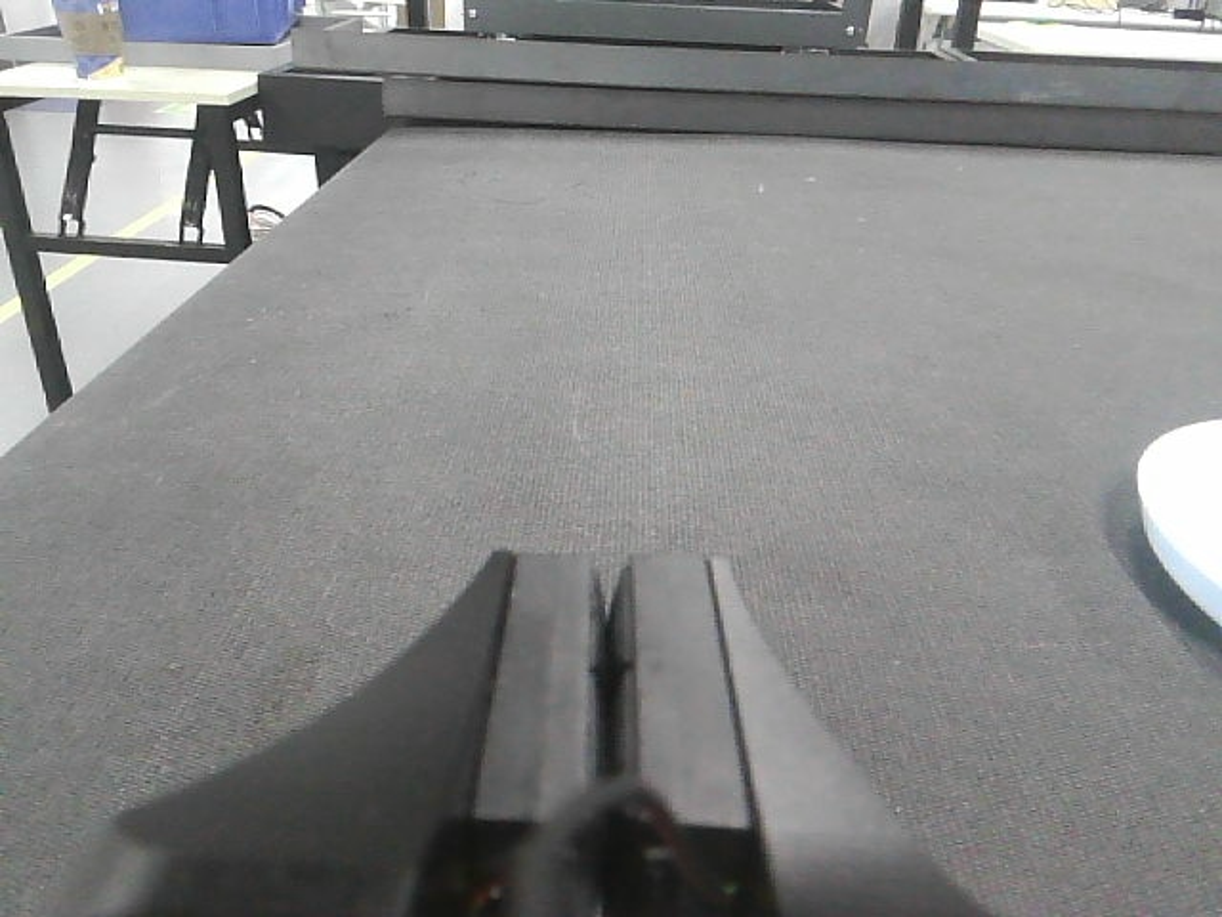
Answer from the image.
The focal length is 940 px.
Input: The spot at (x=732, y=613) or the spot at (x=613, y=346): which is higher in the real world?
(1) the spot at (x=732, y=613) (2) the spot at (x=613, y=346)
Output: 1
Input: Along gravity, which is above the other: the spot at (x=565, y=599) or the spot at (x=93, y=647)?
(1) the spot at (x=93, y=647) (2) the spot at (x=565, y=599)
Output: 2
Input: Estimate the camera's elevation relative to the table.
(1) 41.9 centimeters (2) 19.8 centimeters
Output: 2
